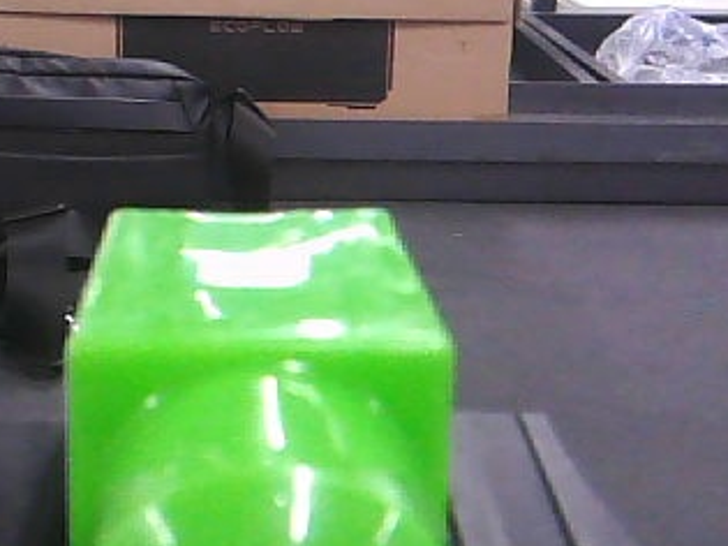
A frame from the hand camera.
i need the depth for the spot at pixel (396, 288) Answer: about 9.9 centimetres
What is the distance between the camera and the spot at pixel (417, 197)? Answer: about 101.2 centimetres
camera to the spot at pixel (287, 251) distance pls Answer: about 10.2 centimetres
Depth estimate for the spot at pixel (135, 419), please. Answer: about 8.6 centimetres
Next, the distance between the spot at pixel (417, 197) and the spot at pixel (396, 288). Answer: about 91.6 centimetres
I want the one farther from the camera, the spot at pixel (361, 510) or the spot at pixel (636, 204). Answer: the spot at pixel (636, 204)
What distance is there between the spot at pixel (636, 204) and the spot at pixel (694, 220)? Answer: about 5.1 centimetres
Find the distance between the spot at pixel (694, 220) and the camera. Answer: about 101.6 centimetres
